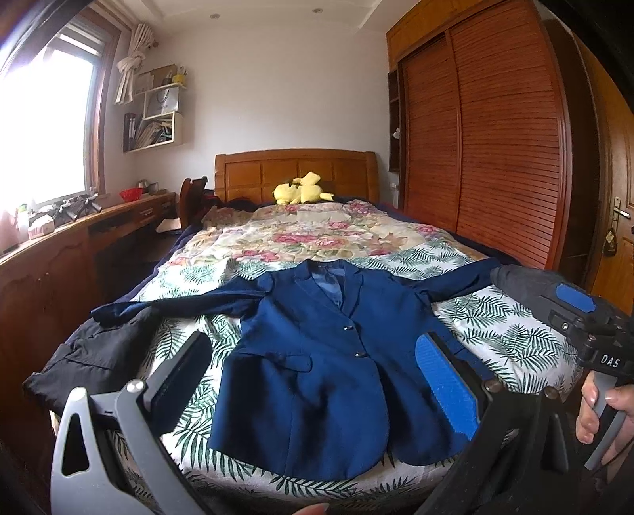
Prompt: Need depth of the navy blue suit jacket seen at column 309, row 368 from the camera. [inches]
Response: Approx. 14.5in.

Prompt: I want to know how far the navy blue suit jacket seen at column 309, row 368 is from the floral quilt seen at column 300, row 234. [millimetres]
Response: Approx. 1002mm.

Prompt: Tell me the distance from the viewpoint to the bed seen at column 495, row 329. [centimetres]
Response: Approx. 45.2cm.

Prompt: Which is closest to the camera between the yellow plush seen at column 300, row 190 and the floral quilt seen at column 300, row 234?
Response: The floral quilt.

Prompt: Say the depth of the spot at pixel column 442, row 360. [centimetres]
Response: Approx. 8.6cm.

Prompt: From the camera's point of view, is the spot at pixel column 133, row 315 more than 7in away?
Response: Yep.

